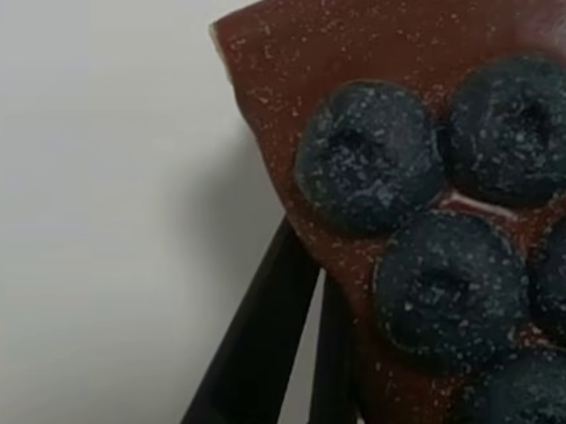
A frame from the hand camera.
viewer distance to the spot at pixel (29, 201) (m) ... 0.158
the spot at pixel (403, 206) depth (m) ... 0.082
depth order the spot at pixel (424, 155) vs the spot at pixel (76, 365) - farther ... spot at pixel (76, 365)
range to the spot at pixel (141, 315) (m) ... 0.154
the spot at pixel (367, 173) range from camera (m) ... 0.081
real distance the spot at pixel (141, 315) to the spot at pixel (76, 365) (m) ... 0.014
